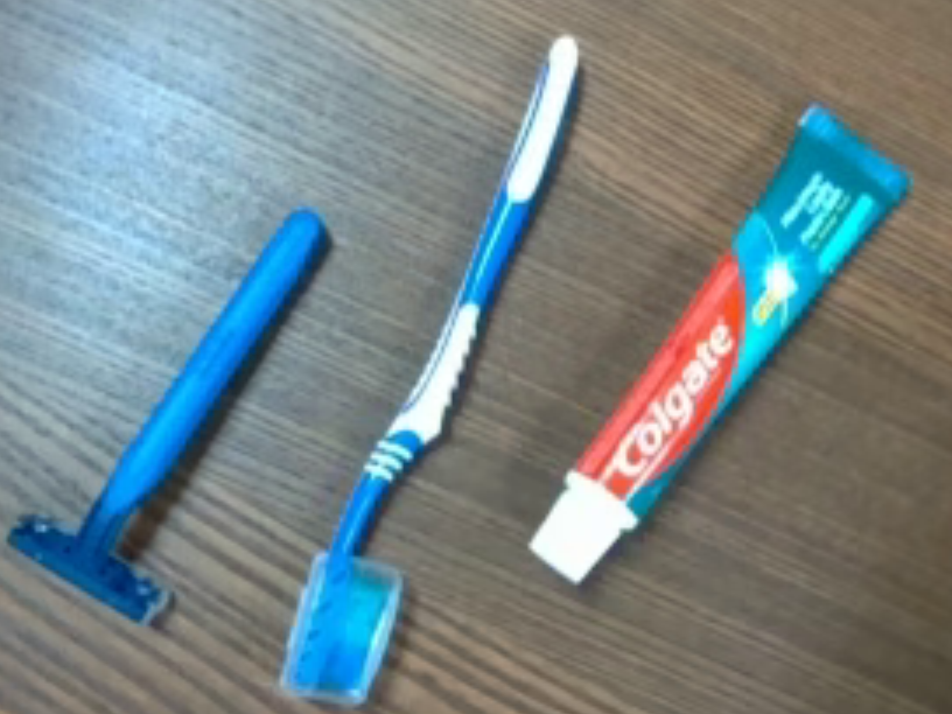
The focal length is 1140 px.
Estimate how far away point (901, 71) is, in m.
0.32
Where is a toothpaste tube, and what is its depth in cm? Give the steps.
Pixel: (838, 187)
Edges: (539, 557), (863, 143)
Apparent size = √((863 - 539)² + (557 - 143)²) = 526 px
Physical size ≈ 14.3 cm
Distance from the camera = focal length · physical size / apparent size = 1140 · 14.3 / 526 = 31.0 cm
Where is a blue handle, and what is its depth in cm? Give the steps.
Pixel: (285, 260)
Edges: (87, 548), (318, 214)
Apparent size = √((318 - 87)² + (548 - 214)²) = 406 px
Physical size ≈ 10.3 cm
Distance from the camera = focal length · physical size / apparent size = 1140 · 10.3 / 406 = 28.9 cm
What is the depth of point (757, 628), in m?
0.30
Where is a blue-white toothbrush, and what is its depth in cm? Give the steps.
Pixel: (355, 589)
Edges: (316, 698), (554, 43)
Apparent size = √((554 - 316)² + (698 - 43)²) = 697 px
Physical size ≈ 18.4 cm
Distance from the camera = focal length · physical size / apparent size = 1140 · 18.4 / 697 = 30.1 cm
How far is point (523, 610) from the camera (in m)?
0.30
